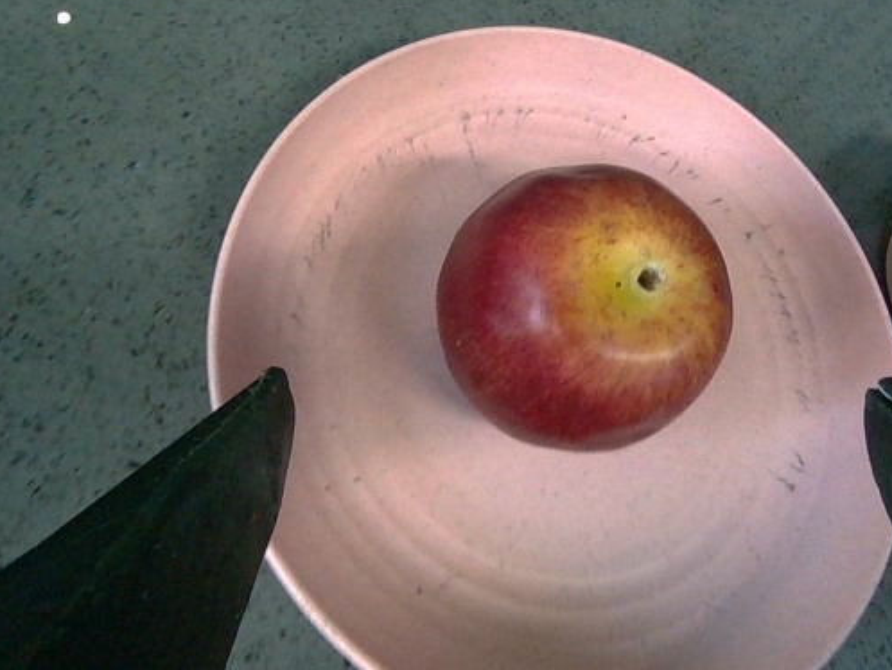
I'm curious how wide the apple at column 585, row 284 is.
Looks like 7.7cm.
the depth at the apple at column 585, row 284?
The depth is 17.0cm.
